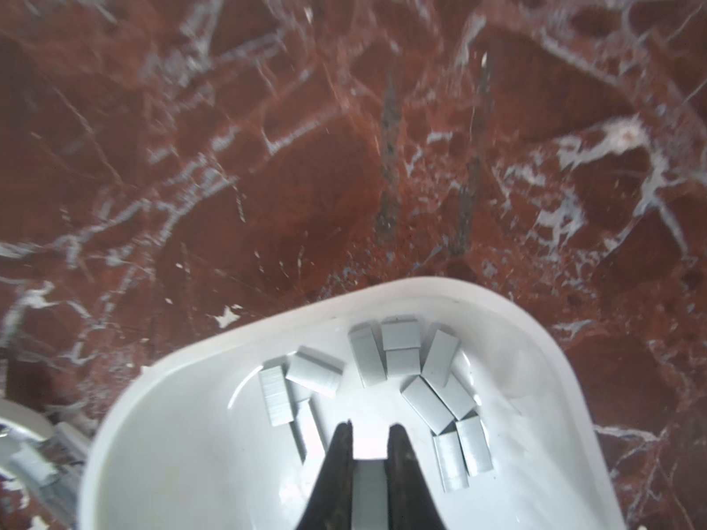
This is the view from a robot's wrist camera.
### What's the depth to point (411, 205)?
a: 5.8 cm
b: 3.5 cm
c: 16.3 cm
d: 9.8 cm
c: 16.3 cm

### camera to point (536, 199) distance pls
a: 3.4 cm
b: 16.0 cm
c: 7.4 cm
b: 16.0 cm

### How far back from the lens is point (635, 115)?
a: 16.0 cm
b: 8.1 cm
a: 16.0 cm

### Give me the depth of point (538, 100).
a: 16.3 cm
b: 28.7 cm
a: 16.3 cm

